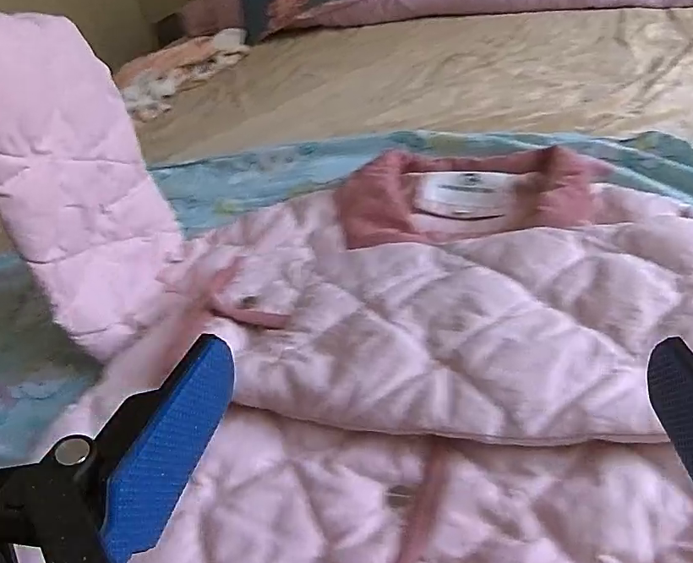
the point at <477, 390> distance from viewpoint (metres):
0.28
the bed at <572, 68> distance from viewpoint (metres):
0.71
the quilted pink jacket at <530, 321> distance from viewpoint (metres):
0.30
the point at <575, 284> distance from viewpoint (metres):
0.31
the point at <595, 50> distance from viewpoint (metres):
0.75
